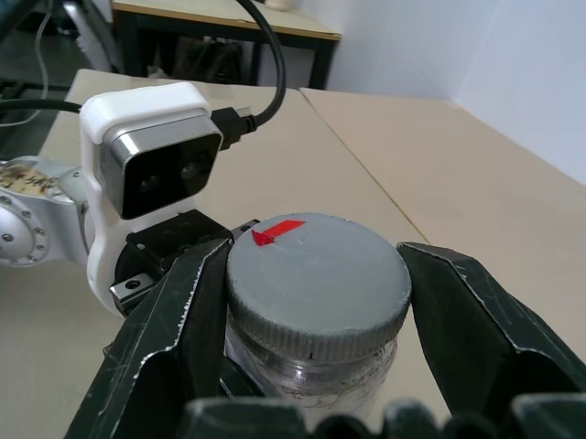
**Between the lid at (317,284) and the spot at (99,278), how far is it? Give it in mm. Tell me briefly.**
About 116 millimeters, straight-line.

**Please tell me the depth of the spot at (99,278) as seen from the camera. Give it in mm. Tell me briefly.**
That's 158 millimeters.

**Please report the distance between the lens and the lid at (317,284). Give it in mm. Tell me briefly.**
Around 86 millimeters.

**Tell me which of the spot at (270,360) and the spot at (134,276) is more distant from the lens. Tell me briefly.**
It's the spot at (134,276).

